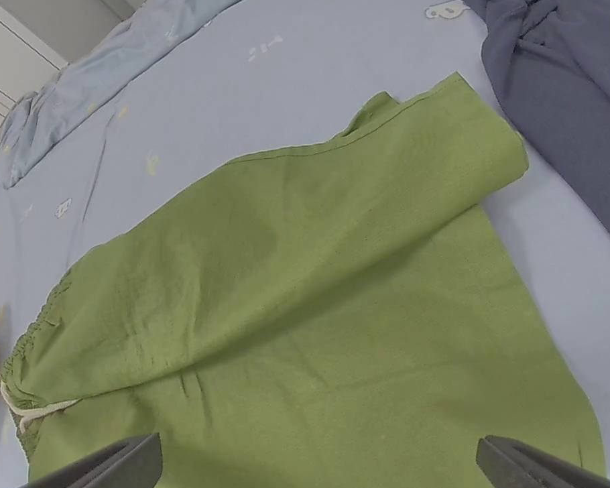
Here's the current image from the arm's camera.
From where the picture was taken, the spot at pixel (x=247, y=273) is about 21.3 cm away.
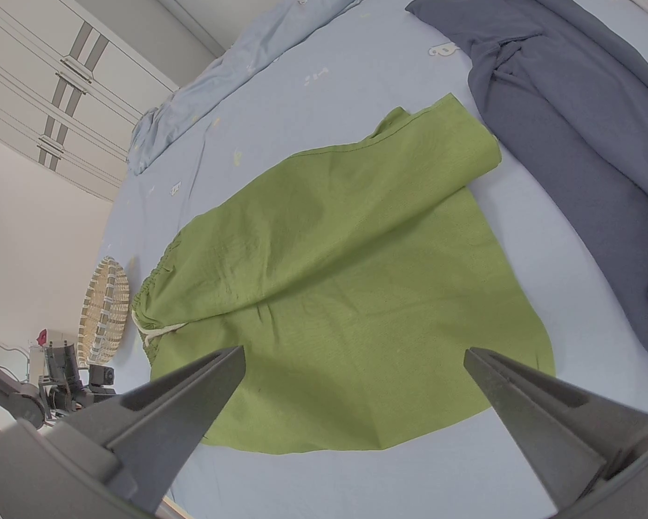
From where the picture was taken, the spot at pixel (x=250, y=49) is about 49.0 cm away.
